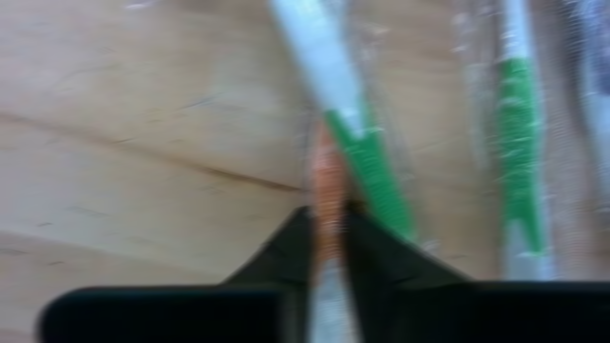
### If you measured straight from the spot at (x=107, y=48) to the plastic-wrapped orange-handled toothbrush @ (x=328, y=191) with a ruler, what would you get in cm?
8.2

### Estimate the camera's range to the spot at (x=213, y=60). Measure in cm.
9.5

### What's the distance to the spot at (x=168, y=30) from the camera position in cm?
9.4

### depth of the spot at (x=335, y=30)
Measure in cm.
8.8

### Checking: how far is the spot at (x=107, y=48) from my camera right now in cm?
9.6

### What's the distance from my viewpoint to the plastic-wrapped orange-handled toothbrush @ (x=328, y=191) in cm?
9.7

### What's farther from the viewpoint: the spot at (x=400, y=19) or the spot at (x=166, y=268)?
spot at (x=166, y=268)

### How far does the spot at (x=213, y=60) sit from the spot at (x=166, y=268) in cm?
7.3

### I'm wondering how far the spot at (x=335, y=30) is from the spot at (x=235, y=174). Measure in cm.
5.4

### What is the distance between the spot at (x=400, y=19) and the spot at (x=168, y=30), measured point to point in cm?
6.9

